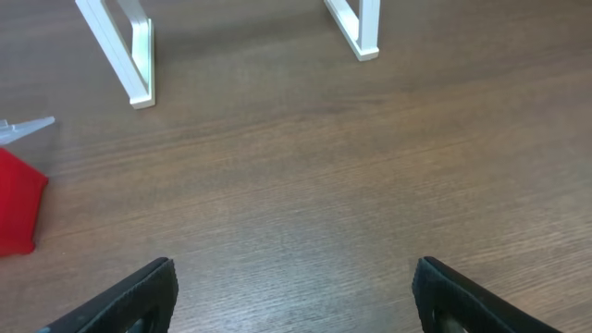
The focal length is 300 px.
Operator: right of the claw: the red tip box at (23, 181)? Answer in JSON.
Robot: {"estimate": false}
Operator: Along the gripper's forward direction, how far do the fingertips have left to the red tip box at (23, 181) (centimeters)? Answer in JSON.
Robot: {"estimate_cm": 16.6}
